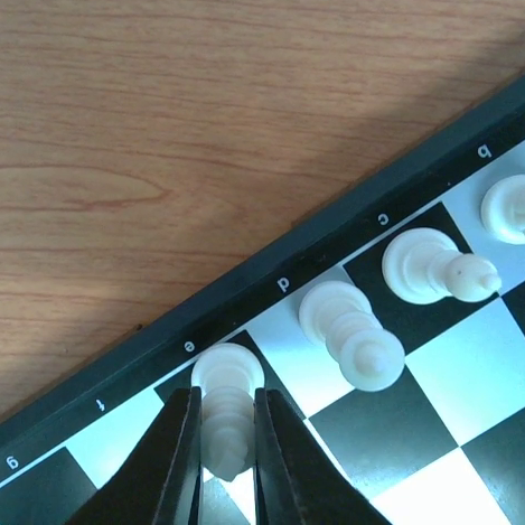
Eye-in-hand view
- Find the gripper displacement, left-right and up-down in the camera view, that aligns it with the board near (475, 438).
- Just 7.0 cm to the right and 2.7 cm down.
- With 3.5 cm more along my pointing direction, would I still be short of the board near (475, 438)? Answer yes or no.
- no
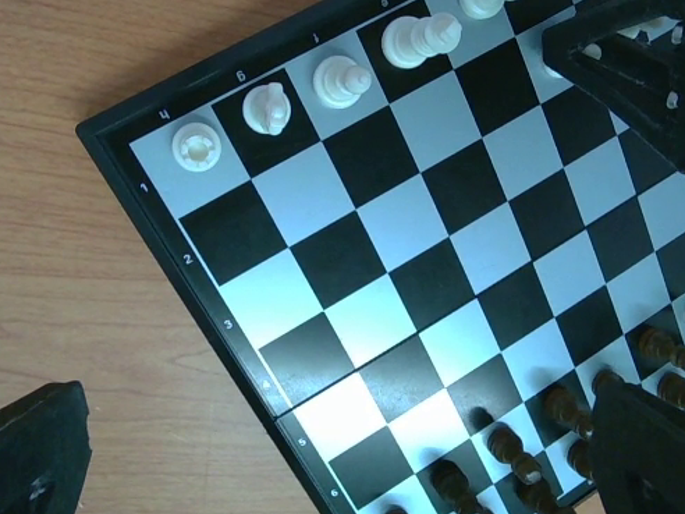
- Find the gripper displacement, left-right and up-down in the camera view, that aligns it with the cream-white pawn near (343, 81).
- Just 0.1 cm to the right and 3.5 cm up.
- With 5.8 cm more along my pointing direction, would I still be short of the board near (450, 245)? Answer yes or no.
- yes
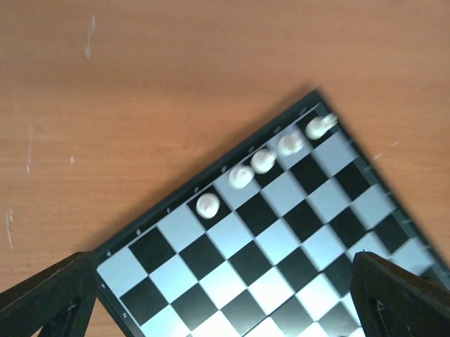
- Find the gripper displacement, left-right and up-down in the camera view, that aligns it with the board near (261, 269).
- Just 3.5 cm to the right and 11.7 cm down.
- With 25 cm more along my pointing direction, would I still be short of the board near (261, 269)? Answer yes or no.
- no
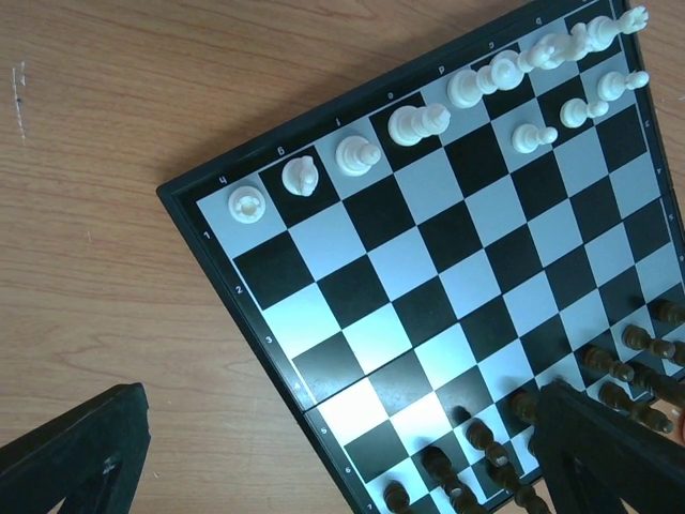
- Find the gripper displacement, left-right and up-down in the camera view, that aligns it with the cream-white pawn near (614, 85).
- Just 15.4 cm to the right and 6.2 cm up.
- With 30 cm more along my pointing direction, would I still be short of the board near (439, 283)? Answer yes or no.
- no
